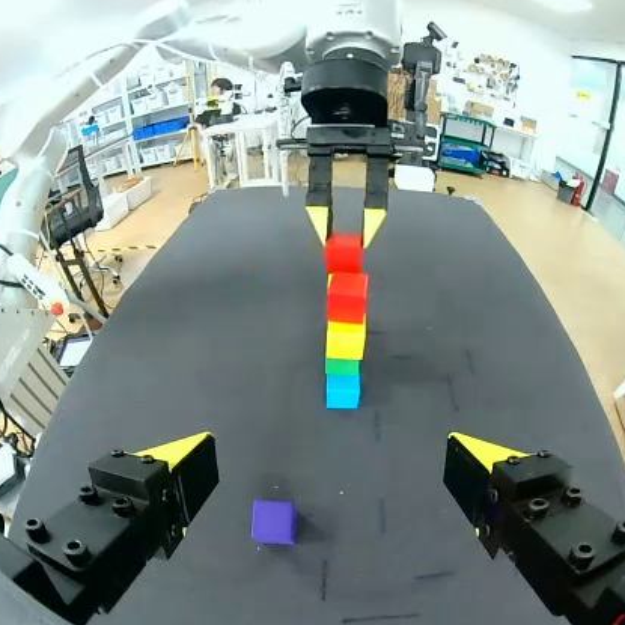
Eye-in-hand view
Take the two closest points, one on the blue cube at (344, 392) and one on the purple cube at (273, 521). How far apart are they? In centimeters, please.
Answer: 11 cm.
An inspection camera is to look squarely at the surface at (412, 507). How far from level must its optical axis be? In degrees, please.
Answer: 90°.
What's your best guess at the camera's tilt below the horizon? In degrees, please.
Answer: 42°.
